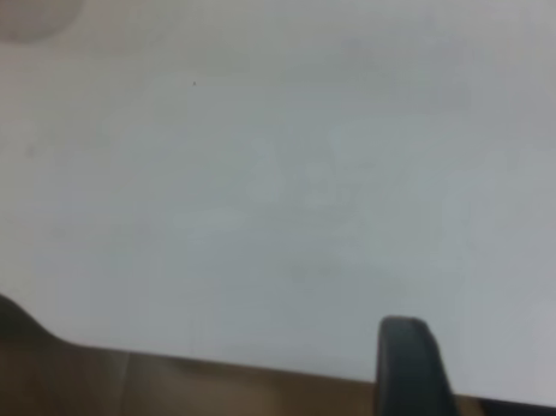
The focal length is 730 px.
point (x=153, y=277) depth (from camera) = 44 cm
point (x=153, y=277) to point (x=280, y=132) dist = 12 cm
depth reading for point (x=231, y=76) = 46 cm
point (x=280, y=132) depth estimate = 46 cm
point (x=97, y=2) depth = 47 cm
est. distance point (x=97, y=2) to point (x=231, y=76) = 10 cm
